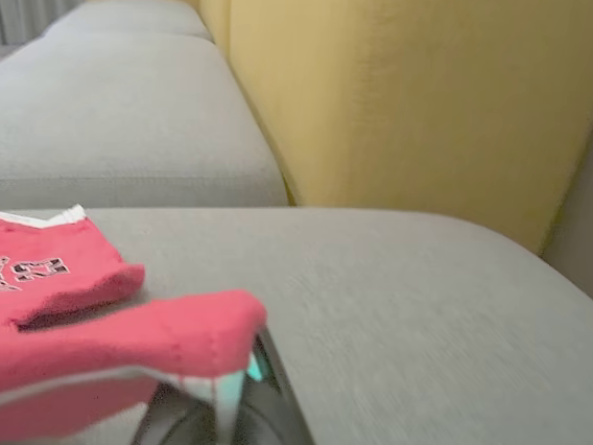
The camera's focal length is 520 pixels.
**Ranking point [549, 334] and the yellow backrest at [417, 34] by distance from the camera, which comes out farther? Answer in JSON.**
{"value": "yellow backrest at [417, 34]"}

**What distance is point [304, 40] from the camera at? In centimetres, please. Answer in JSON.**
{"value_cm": 73.4}

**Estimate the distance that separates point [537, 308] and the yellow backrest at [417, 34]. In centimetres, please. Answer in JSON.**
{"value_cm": 30.9}

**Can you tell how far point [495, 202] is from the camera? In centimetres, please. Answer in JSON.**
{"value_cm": 66.9}

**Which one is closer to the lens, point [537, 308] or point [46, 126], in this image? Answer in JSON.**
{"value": "point [537, 308]"}

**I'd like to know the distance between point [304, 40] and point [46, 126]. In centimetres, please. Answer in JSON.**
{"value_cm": 37.2}

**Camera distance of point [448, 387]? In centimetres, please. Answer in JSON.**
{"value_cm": 28.8}

